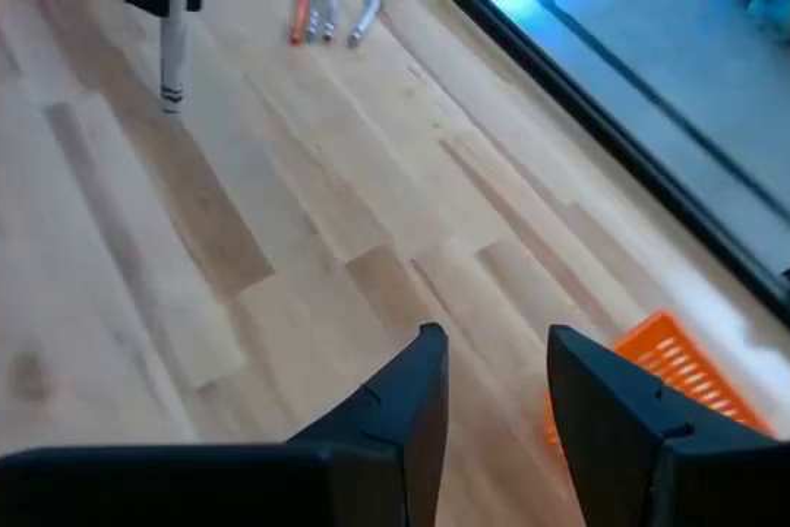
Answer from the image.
**what depth is the orange basket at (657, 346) at
Report lengths in centimeters.**
Roughly 32.6 centimeters.

**How much do I need to move up or down, in my own frame, to center the gripper on the orange basket (centimeters)?**
The orange basket is 11.3 centimeters down.

**Find the left/right offset of the orange basket relative to the tips of the gripper. Report lengths in centimeters.**
From here, 12.5 centimeters to the right.

